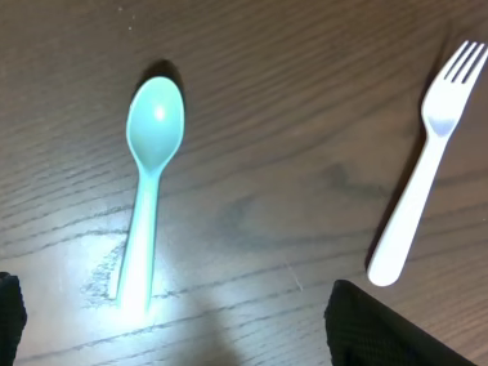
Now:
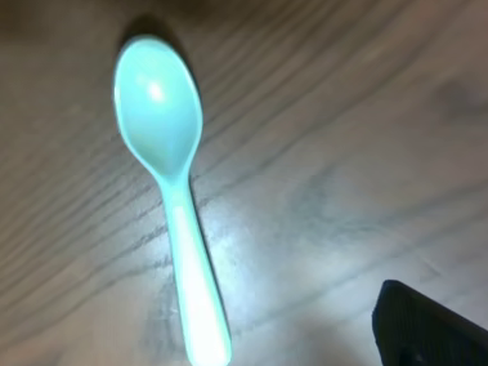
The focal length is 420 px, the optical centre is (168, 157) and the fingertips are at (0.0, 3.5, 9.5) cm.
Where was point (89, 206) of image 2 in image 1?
[83, 175]
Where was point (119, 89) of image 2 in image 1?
[135, 103]
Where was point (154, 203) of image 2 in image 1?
[129, 186]
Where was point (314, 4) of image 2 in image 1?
[271, 91]
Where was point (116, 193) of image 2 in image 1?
[105, 172]
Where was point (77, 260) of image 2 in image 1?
[60, 212]
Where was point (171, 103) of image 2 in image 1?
[166, 123]
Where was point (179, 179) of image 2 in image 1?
[154, 174]
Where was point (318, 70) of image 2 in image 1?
[262, 132]
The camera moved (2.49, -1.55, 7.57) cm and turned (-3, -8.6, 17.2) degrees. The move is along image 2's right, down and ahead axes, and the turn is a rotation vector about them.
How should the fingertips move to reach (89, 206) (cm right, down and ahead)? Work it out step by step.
Same point in image 1: (83, 175)
Lens distortion: small
With the camera's turn undone = (83, 175) rotated by (3, 8.6, -17.2) degrees = (152, 168)
Shift in x = 152 - 89 = 63 px
Pixels from centre = 152 - 168 = -16 px
Depth = (focal length * move right - pixels from centre * move ahead) / shift = (420 * 2.49 - (-16) * 7.57) / 63 = (1045.8 - (-121.12)) / 63 = 1166.92 / 63 = 18.5 cm
Right of the camera = (x - centre x) * depth / focal length = (89 - 168) * 18.5 / 420 = -3.5 cm
Down from the camera = (y - centre y) * depth / focal length = (206 - 157) * 18.5 / 420 = 2.2 cm
Offset = (right, down, depth) - fingertips = (-3.5, 2.2, 18.5) - (0.0, 3.5, 9.5) = (-3.5, -1.3, 9.0) cm
Between the fingers? no
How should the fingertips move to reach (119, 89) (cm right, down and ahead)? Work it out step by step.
Same point in image 1: (135, 103)
Lens distortion: small
With the camera's turn undone = (135, 103) rotated by (3, 8.6, -17.2) degrees = (179, 84)
Shift in x = 179 - 119 = 60 px
Pixels from centre = 179 - 168 = 11 px
Depth = (focal length * move right - pixels from centre * move ahead) / shift = (420 * 2.49 - 11 * 7.57) / 60 = (1045.8 - 83.27) / 60 = 962.53 / 60 = 16.0 cm
Right of the camera = (x - centre x) * depth / focal length = (119 - 168) * 16.0 / 420 = -1.9 cm
Down from the camera = (y - centre y) * depth / focal length = (89 - 157) * 16.0 / 420 = -2.6 cm
Offset = (right, down, depth) - fingertips = (-1.9, -2.6, 16.0) - (0.0, 3.5, 9.5) = (-1.9, -6.1, 6.5) cm
Between the fingers? no
